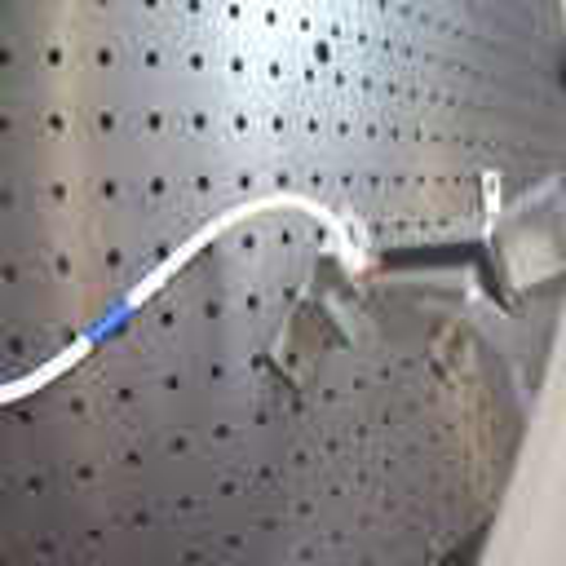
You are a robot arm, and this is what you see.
depth at the fixture seen at (325, 329) = 26.1 cm
distance from the surface at (90, 59) to the surface at (165, 311) = 10.0 cm
